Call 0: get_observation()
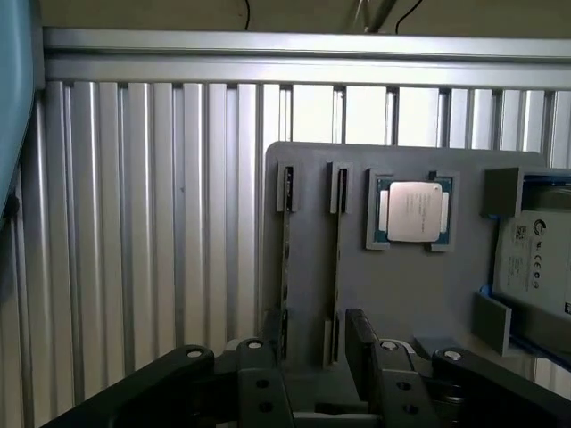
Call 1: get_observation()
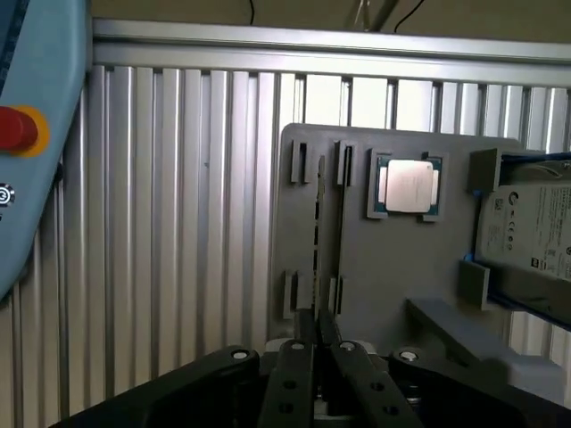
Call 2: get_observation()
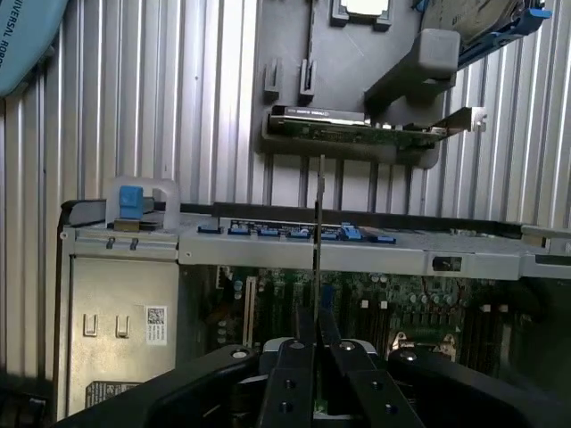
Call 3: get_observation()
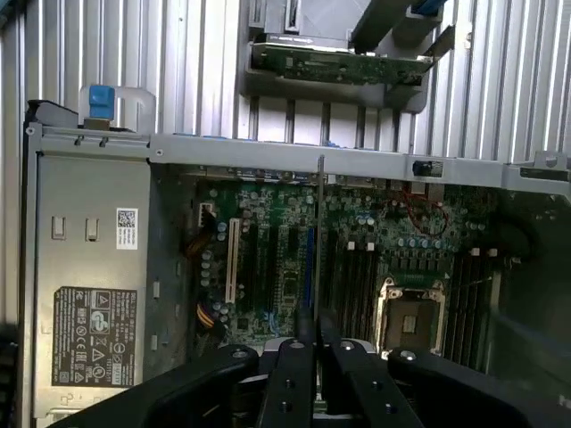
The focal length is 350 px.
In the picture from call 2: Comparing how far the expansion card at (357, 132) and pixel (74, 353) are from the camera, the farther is the expansion card at (357, 132).
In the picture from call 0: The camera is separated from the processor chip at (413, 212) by 25 cm.
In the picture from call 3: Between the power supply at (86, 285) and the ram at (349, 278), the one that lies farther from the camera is the ram.
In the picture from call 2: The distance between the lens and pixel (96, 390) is 22 cm.
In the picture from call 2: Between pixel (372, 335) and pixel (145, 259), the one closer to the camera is pixel (145, 259).
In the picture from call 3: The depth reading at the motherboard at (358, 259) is 38 cm.
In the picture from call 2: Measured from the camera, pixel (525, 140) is 41 cm away.
